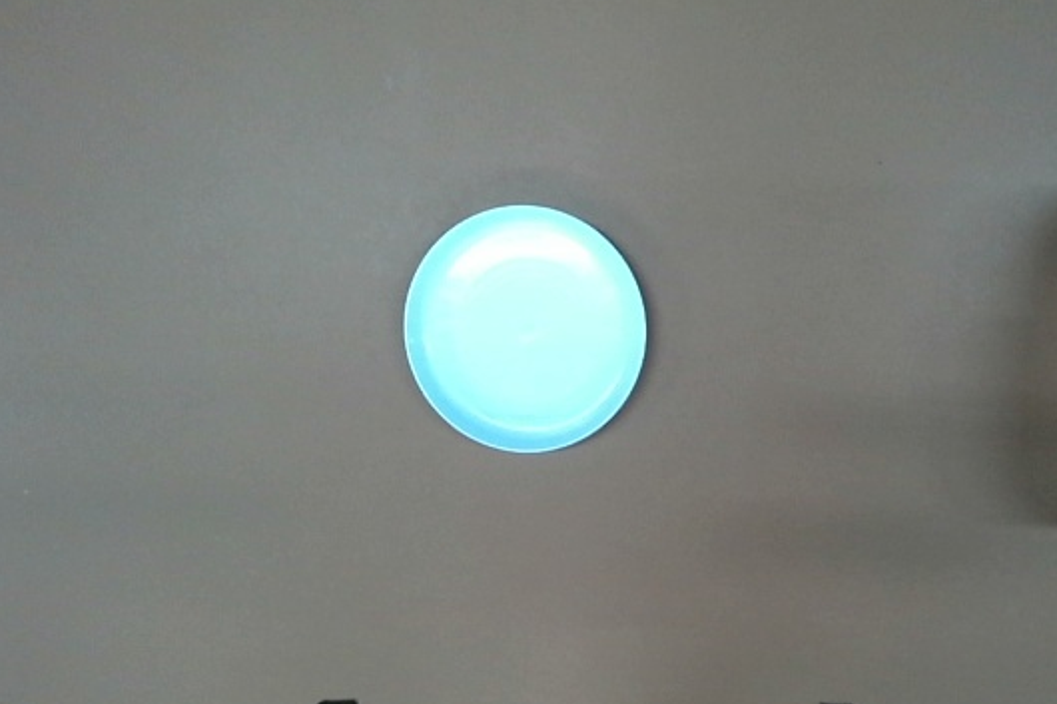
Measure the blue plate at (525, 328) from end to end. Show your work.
Physical size ≈ 18.6 cm
Edges: (525, 206), (525, 453)
Size in pixels = 453 - 206 = 247 px
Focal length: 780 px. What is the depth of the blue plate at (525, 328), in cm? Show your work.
Depth = focal length × physical size / size in pixels = 780 × 18.6 / 247 = 58.7 cm
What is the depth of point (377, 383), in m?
0.618
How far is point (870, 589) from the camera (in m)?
0.629
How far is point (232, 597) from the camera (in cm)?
66.2
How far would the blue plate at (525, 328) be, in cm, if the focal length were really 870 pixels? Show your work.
Depth = focal length × physical size / size in pixels = 870 × 18.6 / 247 = 65.5 cm
